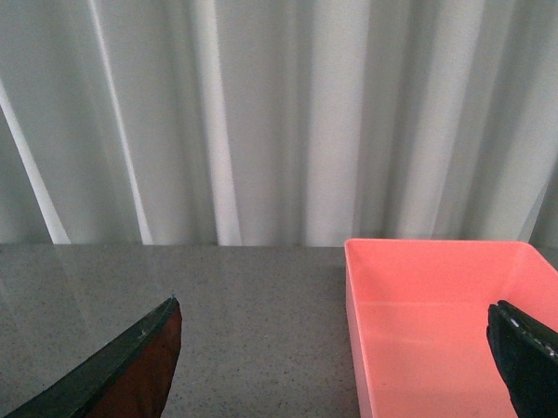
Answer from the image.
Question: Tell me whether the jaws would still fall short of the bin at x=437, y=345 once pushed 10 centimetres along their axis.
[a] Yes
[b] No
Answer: [a] Yes

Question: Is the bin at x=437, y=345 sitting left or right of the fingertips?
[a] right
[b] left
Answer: [a] right

